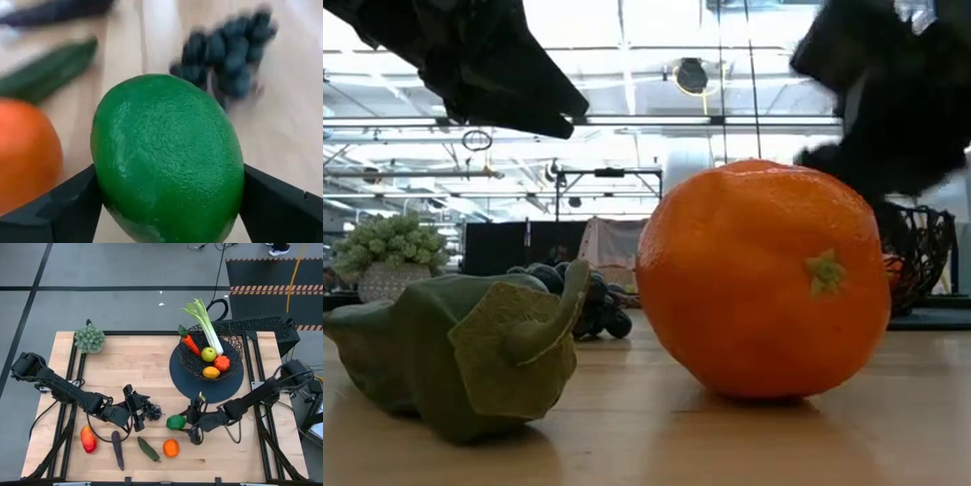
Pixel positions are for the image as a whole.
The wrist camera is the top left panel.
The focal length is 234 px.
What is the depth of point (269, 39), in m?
0.21
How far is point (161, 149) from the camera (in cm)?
8.2
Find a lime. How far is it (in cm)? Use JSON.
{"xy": [168, 163], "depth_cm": 8.1}
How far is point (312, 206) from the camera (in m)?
0.06
